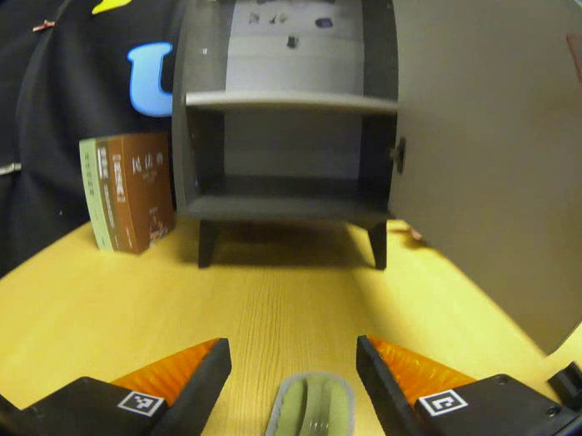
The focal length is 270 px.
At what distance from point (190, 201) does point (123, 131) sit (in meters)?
0.566

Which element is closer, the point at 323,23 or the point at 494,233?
the point at 494,233

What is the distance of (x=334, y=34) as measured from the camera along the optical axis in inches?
21.65

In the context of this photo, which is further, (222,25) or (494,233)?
(222,25)

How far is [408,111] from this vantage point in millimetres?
339

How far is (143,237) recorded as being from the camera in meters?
0.515

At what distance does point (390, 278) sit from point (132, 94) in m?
0.953

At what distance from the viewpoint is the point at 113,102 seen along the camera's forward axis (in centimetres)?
67.2

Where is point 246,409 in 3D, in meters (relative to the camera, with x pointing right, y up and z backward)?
(-0.047, -0.228, -0.207)

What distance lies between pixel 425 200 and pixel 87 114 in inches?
39.99

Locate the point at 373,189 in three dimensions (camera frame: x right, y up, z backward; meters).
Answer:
(0.176, 0.069, -0.547)

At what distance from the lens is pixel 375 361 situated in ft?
0.355

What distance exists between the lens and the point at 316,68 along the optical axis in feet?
1.946

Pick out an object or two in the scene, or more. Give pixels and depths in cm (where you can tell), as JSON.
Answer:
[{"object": "grey cabinet", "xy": [285, 98], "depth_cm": 34.9}, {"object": "wooden table", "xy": [94, 313], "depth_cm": 31.0}, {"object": "clear wrapper", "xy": [310, 419]}]

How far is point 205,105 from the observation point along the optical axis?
378 mm

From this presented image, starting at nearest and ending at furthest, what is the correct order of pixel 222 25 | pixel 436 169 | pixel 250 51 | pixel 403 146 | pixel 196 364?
pixel 196 364 < pixel 436 169 < pixel 403 146 < pixel 222 25 < pixel 250 51

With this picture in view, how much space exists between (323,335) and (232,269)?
0.756 ft

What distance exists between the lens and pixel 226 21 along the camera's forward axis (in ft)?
1.542
